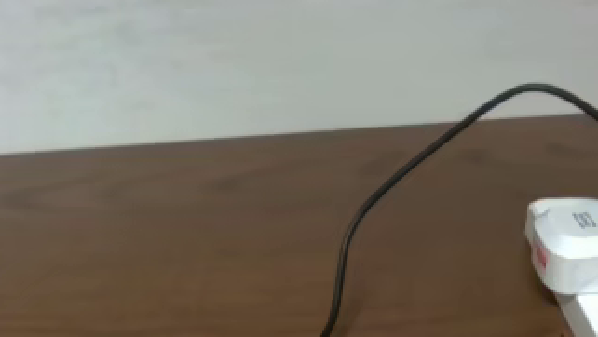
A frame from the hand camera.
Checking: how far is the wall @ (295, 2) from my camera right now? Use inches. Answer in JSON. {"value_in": 22.5}
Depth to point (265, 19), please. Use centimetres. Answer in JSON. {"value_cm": 57.9}
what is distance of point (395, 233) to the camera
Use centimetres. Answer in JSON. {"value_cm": 43.9}
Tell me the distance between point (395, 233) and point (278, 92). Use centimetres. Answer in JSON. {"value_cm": 22.9}
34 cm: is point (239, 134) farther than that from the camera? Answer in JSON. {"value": true}
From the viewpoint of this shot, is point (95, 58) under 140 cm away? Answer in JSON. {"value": true}
